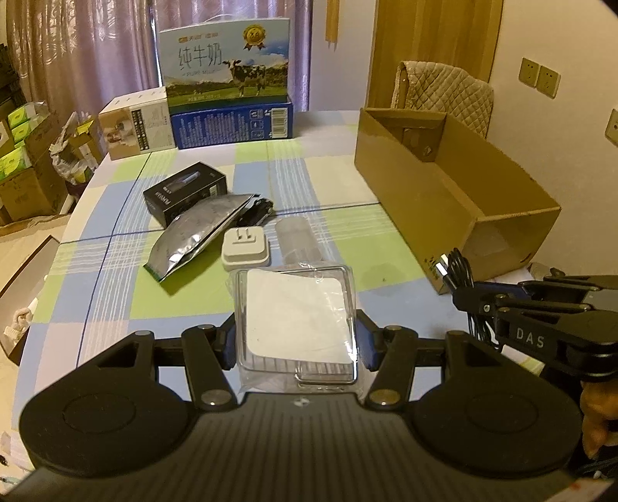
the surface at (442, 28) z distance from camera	64cm
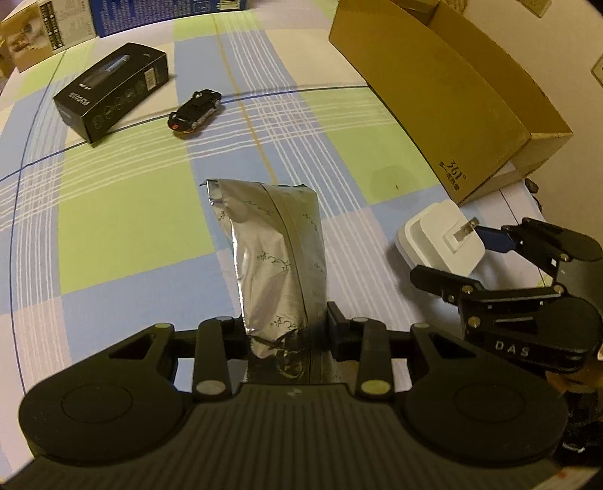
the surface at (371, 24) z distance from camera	28cm
